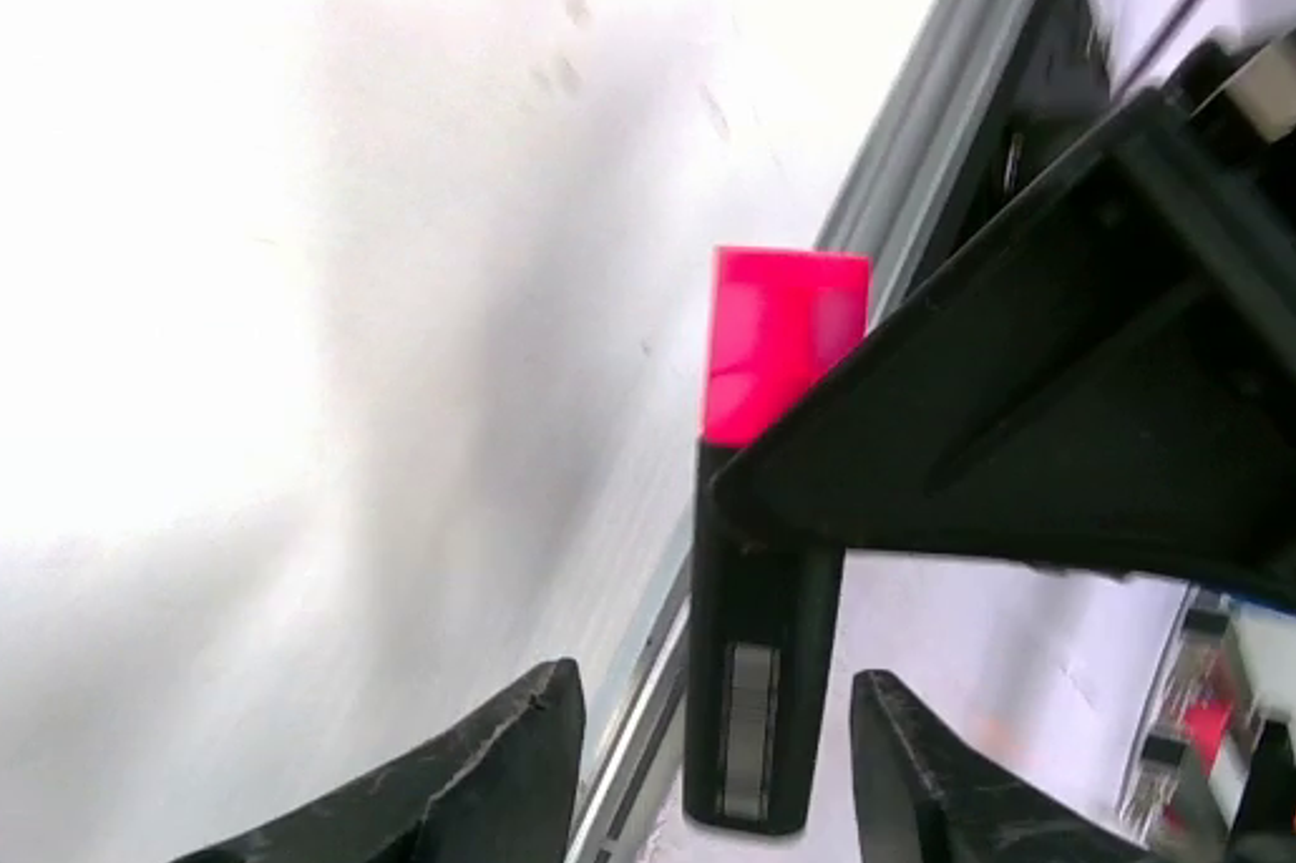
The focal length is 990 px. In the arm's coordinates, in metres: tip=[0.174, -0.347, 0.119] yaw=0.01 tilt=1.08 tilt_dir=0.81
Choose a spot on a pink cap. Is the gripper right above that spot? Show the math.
Pink cap: pixel (783, 338)
Where the gripper would land: (353, 598)
Gap right in the image: about 0.019 m
Gap up in the image: about 0.053 m
Image right, in the arm's axes = (cos(yaw), sin(yaw)) = (cos(0.01), sin(0.01)) = (1.000, 0.010)
Image up, in the arm's axes = (-sin(yaw), cos(yaw)) = (-0.010, 1.000)
Move = gap right * image right + gap up * image up = 0.019 * (1.000, 0.010) + 0.053 * (-0.010, 1.000) = (0.018, 0.053) m
Goal = tip + move = (0.174, -0.347) + (0.018, 0.053) = (0.192, -0.294) m
Length of the move = sqrt(0.018^2 + 0.053^2) = 0.056 m
Lined up (within 0.02 m)? 0.056 >= 0.02, so no
